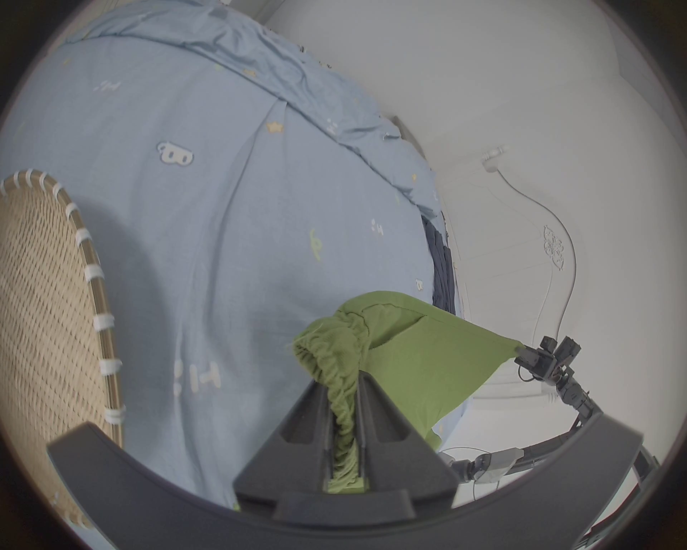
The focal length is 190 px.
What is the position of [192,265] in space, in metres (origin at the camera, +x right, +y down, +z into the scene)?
(-0.152, -0.010, 0.156)

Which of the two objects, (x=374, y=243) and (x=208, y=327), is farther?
(x=374, y=243)

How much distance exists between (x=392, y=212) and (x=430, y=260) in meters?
0.258

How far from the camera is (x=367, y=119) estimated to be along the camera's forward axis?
17.90 inches

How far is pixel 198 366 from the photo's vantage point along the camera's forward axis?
137 mm

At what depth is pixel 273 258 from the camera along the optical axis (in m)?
0.227

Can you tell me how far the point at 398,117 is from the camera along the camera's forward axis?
1.146 metres

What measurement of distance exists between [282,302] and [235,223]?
112 millimetres

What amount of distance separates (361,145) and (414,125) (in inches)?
49.94

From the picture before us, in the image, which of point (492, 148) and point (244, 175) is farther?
point (492, 148)

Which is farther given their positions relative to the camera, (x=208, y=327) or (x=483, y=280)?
(x=483, y=280)

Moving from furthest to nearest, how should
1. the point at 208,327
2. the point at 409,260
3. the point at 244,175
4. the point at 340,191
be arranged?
the point at 409,260
the point at 340,191
the point at 244,175
the point at 208,327

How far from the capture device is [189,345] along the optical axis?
13.6 centimetres

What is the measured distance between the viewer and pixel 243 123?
0.226 metres

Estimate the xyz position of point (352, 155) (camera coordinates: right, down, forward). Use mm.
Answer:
(23, -319, 443)

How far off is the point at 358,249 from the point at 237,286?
0.231m

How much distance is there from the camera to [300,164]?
29.8cm

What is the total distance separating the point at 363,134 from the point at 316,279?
1.462ft

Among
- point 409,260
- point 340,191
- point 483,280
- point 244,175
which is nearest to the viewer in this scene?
point 244,175

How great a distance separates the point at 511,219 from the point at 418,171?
0.614 metres

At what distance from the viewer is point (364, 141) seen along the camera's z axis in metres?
0.447

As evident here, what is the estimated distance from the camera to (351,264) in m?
0.331

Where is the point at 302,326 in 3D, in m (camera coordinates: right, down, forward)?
(-0.053, 0.065, 0.233)
